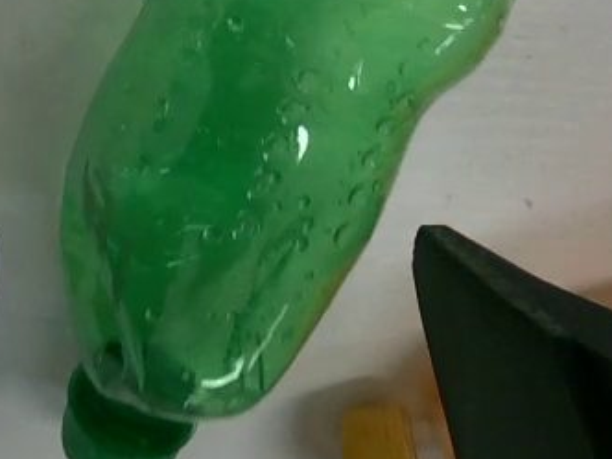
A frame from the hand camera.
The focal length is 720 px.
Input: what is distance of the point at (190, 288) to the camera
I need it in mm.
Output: Roughly 117 mm from the viewpoint.
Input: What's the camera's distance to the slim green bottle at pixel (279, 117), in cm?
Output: Close to 10.6 cm.
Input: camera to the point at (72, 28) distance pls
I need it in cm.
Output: 14.6 cm.
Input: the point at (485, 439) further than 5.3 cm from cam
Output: yes
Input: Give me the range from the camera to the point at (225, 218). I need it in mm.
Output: It's 113 mm away.
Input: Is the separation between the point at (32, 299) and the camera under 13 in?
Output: yes
